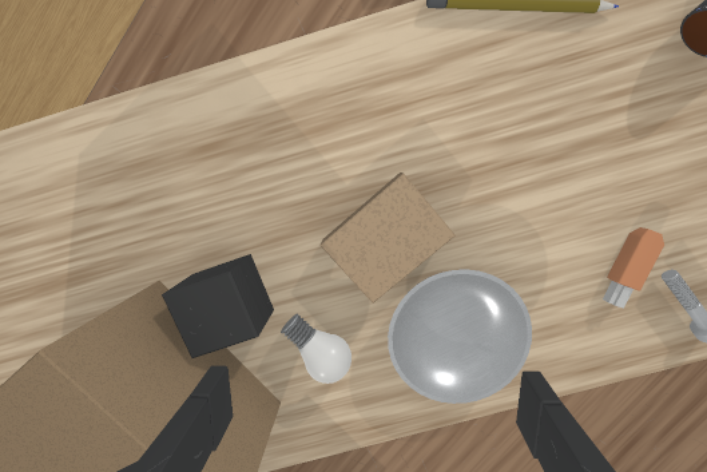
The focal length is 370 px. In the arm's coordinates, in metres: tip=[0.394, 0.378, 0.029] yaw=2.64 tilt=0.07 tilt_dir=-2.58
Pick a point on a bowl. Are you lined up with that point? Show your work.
Bowl: at (460, 336)
Going straight down, the gripper lands at: (367, 288)
Gap right in the image ≈ 0.067 m
Gap up in the image ≈ -0.034 m
Image right, in the arm's axes = (cos(yaw), sin(yaw)) = (cos(2.64), sin(2.64)) = (-0.877, 0.481)
Image up, in the arm's axes = (-sin(yaw), cos(yaw)) = (-0.481, -0.877)
Move = gap right · image right + gap up · image up = 0.067 · (-0.877, 0.481) + (-0.034) · (-0.481, -0.877) = (-0.042, 0.062) m
Target = tip + move = (0.394, 0.378) + (-0.042, 0.062) = (0.352, 0.440) m
Distance to move = √((-0.042)² + 0.062²) = 0.075 m
Lined up (within 0.02 m)? 0.075 ≥ 0.02, so no
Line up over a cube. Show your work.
Cube: at (219, 306)
Going straight down, the gripper lands at: (367, 288)
Gap right in the image ≈ -0.087 m
Gap up in the image ≈ 0.003 m
Image right, in the arm's axes = (cos(yaw), sin(yaw)) = (cos(2.64), sin(2.64)) = (-0.877, 0.481)
Image up, in the arm's axes = (-sin(yaw), cos(yaw)) = (-0.481, -0.877)
Move = gap right · image right + gap up · image up = -0.087 · (-0.877, 0.481) + 0.003 · (-0.481, -0.877) = (0.075, -0.044) m
Target = tip + move = (0.394, 0.378) + (0.075, -0.044) = (0.469, 0.334) m
Distance to move = √(0.075² + (-0.044)²) = 0.087 m
Lined up already (within 0.02 m)? 0.087 ≥ 0.02, so no
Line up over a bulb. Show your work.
Bulb: at (318, 350)
Going straight down, the gripper lands at: (367, 288)
Gap right in the image ≈ -0.032 m
Gap up in the image ≈ -0.033 m
Image right, in the arm's axes = (cos(yaw), sin(yaw)) = (cos(2.64), sin(2.64)) = (-0.877, 0.481)
Image up, in the arm's axes = (-sin(yaw), cos(yaw)) = (-0.481, -0.877)
Move = gap right · image right + gap up · image up = -0.032 · (-0.877, 0.481) + (-0.033) · (-0.481, -0.877) = (0.044, 0.014) m
Target = tip + move = (0.394, 0.378) + (0.044, 0.014) = (0.438, 0.392) m
Distance to move = √(0.044² + 0.014²) = 0.046 m
Lined up already (within 0.02 m)? 0.046 ≥ 0.02, so no
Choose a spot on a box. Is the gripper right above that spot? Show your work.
Box: at (386, 237)
Going straight down, the gripper lands at: (367, 288)
Gap right in the image ≈ 0.012 m
Gap up in the image ≈ 0.041 m
Image right, in the arm's axes = (cos(yaw), sin(yaw)) = (cos(2.64), sin(2.64)) = (-0.877, 0.481)
Image up, in the arm's axes = (-sin(yaw), cos(yaw)) = (-0.481, -0.877)
Move = gap right · image right + gap up · image up = 0.012 · (-0.877, 0.481) + 0.041 · (-0.481, -0.877) = (-0.030, -0.030) m
Target = tip + move = (0.394, 0.378) + (-0.030, -0.030) = (0.364, 0.348) m
Distance to move = √((-0.030)² + (-0.030)²) = 0.042 m
Lined up (within 0.02 m)? 0.042 ≥ 0.02, so no
